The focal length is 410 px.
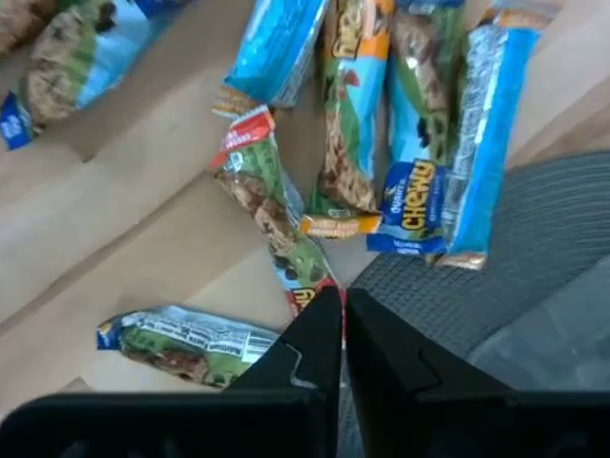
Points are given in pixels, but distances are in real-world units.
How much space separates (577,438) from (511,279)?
0.22 metres

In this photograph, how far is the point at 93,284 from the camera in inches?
8.74

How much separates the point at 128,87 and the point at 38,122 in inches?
1.72

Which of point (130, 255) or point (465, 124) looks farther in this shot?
point (130, 255)

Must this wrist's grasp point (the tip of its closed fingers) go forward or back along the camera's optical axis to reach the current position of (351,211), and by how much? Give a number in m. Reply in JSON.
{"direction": "forward", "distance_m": 0.091}

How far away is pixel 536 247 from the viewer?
233mm

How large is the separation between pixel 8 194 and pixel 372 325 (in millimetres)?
210

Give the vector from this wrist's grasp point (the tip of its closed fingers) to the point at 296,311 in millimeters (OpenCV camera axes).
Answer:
(-14, 23, 106)

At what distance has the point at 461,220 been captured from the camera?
0.20 metres

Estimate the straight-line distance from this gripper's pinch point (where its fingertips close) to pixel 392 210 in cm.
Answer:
9.6

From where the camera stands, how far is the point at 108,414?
0.04m

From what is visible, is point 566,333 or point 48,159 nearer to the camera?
point 48,159

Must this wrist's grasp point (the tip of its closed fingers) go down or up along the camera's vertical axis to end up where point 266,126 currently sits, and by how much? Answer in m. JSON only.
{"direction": "up", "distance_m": 0.067}

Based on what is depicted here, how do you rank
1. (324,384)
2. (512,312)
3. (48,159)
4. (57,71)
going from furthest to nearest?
(512,312) > (48,159) > (57,71) > (324,384)

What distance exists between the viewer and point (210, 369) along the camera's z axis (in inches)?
8.42

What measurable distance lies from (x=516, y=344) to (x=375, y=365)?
0.697 ft

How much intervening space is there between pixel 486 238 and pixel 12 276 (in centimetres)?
25.2

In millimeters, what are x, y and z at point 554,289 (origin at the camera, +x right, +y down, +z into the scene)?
(147, 36, 240)

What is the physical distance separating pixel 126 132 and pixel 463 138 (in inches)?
6.44

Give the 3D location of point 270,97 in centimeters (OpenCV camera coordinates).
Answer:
(-1.6, -6.0, 19.0)

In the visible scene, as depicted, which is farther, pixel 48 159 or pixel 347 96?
pixel 48 159

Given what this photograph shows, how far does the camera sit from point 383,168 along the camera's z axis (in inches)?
8.42

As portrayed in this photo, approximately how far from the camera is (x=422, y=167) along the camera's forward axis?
0.620ft

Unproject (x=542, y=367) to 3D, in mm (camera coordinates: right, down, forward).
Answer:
(147, 85, 252)

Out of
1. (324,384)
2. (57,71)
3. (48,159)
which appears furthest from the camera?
(48,159)

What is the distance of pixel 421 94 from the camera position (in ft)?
0.61

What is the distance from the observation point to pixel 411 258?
0.754 ft
